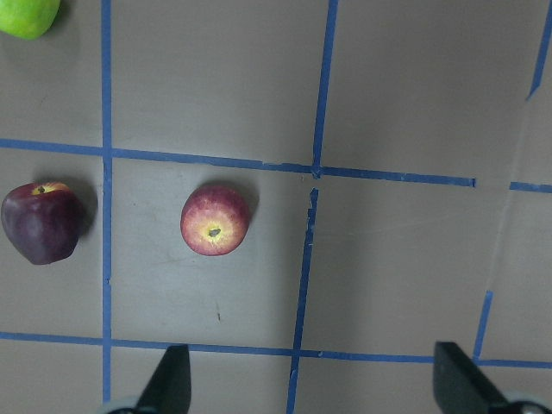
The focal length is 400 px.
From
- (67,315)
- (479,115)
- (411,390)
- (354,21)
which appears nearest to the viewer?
(354,21)

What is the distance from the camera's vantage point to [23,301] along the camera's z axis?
19.31 inches

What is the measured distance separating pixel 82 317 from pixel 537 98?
607 millimetres

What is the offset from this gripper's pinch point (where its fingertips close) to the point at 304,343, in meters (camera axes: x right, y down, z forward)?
(0.022, 0.118, 0.359)

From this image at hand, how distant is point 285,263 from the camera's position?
49.5cm

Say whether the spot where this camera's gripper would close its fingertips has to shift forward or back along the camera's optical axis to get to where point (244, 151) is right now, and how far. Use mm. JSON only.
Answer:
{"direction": "forward", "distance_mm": 302}

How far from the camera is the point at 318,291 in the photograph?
505mm

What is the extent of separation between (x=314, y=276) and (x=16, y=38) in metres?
0.43

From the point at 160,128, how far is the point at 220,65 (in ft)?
0.32

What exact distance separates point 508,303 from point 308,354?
0.27 meters

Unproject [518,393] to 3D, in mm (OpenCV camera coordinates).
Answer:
(333, 256, 551)

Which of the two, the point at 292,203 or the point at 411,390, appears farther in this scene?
the point at 411,390

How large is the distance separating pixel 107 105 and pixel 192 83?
0.322 ft

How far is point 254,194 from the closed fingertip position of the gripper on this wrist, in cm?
32.5

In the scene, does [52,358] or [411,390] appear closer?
[52,358]

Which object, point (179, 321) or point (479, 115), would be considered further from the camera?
point (179, 321)

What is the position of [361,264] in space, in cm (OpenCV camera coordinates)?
(10.4, 7.0, 49.9)

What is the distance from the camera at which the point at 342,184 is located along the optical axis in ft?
1.56

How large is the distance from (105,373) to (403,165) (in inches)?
18.04

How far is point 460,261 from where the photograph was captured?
1.650 ft

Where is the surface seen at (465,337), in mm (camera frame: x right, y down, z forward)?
(247, 170, 527)

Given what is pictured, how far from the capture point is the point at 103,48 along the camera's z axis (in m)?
0.43

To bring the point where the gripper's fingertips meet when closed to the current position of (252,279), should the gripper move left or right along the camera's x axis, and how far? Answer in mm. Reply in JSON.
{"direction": "left", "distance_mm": 45}

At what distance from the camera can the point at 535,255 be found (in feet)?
1.66

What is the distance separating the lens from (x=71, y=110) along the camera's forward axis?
44.4 centimetres

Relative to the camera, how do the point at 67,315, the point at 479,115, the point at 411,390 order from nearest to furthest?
the point at 479,115, the point at 67,315, the point at 411,390

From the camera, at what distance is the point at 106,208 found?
470 millimetres
